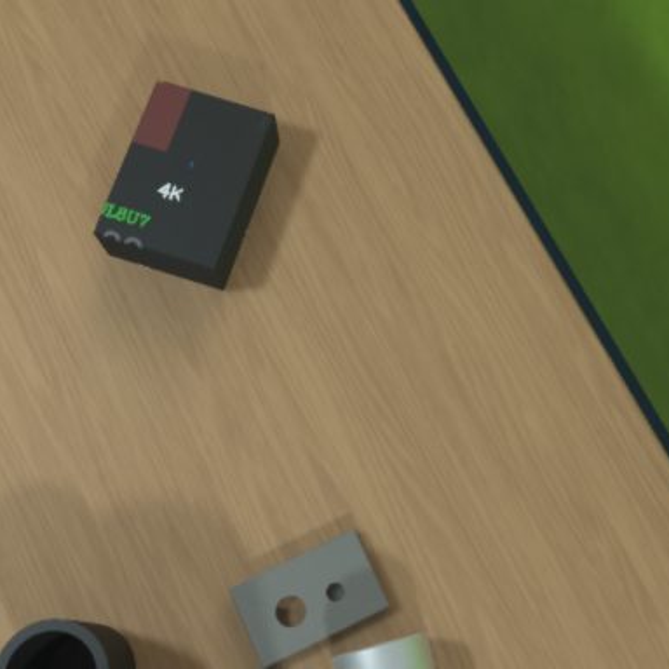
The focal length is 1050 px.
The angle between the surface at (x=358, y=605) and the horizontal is 0°.
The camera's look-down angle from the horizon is 75°.
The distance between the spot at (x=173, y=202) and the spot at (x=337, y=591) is 20 centimeters.
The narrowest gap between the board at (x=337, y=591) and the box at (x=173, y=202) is 13 centimeters.
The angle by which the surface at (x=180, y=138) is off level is 0°.
